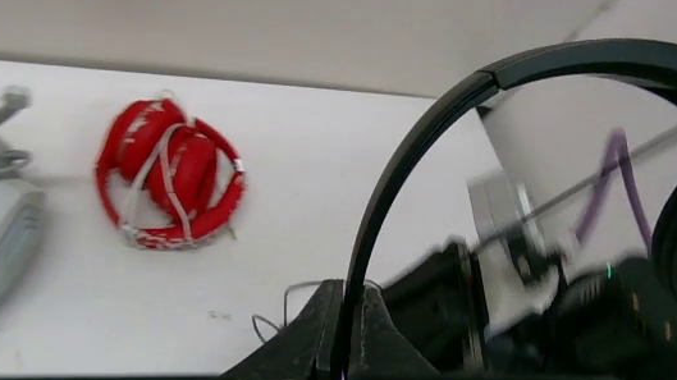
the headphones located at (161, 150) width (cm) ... 14.0
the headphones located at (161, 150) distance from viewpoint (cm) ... 48.9
